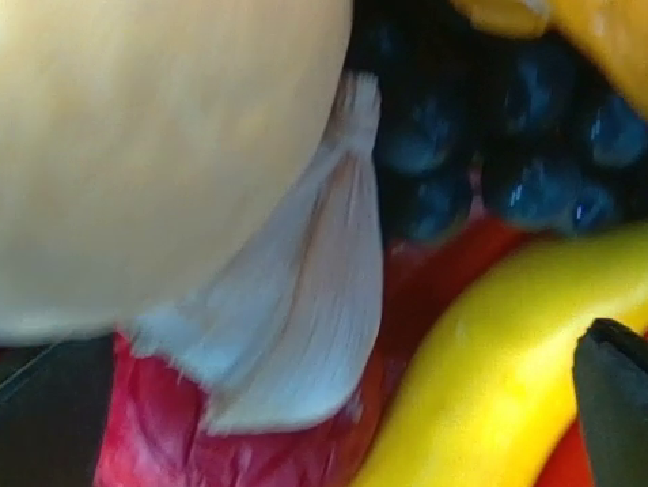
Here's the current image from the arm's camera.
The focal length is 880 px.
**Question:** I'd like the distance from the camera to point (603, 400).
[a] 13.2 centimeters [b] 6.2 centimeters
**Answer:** [a] 13.2 centimeters

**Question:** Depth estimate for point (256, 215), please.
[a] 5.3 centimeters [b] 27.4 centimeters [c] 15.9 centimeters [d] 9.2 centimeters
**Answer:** [d] 9.2 centimeters

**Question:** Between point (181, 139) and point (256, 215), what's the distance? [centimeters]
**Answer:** 1.7 centimeters

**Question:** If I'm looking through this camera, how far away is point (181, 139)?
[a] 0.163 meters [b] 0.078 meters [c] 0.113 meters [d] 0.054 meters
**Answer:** [b] 0.078 meters

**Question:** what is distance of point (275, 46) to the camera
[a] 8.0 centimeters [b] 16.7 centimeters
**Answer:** [a] 8.0 centimeters

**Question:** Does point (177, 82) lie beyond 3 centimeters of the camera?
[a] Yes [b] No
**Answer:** [a] Yes

